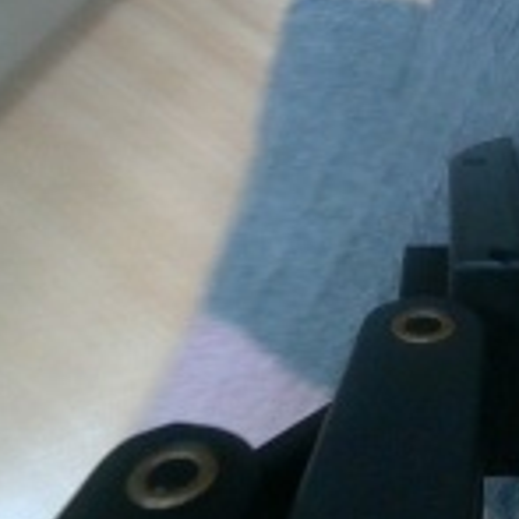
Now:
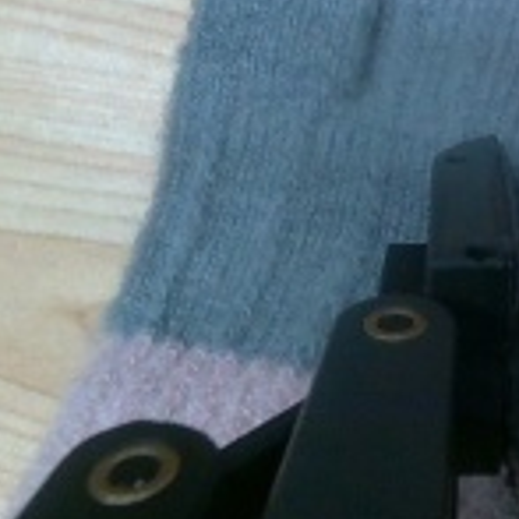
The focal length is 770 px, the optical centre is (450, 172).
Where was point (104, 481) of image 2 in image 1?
on the gripper
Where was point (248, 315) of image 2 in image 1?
moved
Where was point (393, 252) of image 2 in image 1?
on the gripper
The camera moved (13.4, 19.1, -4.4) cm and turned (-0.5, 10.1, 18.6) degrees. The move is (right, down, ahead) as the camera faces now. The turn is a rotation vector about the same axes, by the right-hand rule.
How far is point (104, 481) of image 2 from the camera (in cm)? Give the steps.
Same point in image 1: it moves with the camera, so can't triangulate
Depth ≈ 5.5 cm
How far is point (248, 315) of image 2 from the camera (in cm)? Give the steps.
Same point in image 1: it moved, so can't triangulate
Depth ≈ 9.7 cm
